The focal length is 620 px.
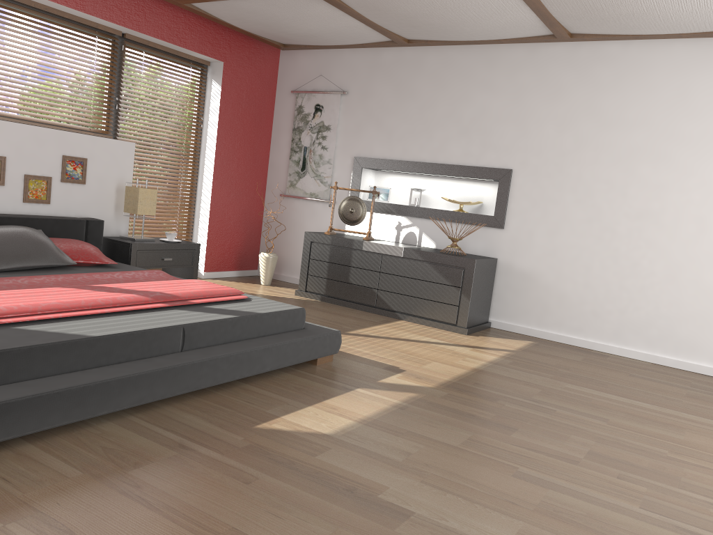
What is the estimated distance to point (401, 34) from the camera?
521 centimetres

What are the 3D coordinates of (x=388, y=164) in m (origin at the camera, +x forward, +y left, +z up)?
(5.87, -0.31, 0.98)

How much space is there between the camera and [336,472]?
7.17 feet

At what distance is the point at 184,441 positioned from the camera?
229cm

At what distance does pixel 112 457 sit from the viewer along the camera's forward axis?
6.87 feet

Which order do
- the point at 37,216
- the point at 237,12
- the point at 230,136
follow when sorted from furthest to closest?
the point at 230,136 > the point at 237,12 > the point at 37,216

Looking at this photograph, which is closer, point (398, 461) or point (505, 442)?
point (398, 461)

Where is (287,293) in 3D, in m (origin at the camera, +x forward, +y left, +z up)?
(5.85, 0.66, -0.25)

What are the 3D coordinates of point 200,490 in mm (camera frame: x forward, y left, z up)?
(1945, 492, -701)

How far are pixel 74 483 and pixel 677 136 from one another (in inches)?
178

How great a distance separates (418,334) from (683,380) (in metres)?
1.86

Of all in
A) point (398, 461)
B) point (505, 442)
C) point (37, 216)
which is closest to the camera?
point (398, 461)

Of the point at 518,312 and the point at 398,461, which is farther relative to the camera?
the point at 518,312

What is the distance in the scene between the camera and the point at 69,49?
15.9 feet

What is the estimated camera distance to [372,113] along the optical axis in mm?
5971

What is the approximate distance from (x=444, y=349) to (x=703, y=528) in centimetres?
231

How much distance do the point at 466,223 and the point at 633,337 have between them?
1.56m

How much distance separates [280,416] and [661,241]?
11.2 feet

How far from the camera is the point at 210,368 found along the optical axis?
275cm

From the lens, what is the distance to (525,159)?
5.19 meters

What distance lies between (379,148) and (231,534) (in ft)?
15.3

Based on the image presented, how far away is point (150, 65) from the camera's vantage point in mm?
5501
